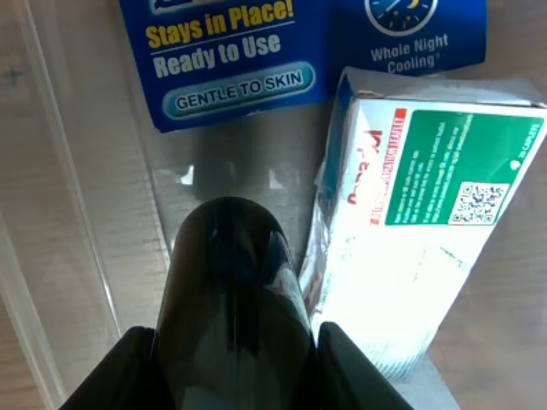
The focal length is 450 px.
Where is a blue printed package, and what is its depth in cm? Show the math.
Position in the image: (248, 39)
Edge pixels: (130, 37), (485, 37)
Span in pixels = 485 − 130 = 355 px
Physical span ≈ 9.9 cm
Depth = focal length × physical span ÷ span in pixels = 450 × 9.9 ÷ 355 = 12.5 cm
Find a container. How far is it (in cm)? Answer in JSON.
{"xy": [83, 185], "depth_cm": 17.4}
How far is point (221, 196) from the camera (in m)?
0.174
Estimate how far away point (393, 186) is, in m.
0.119
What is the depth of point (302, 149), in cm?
16.9
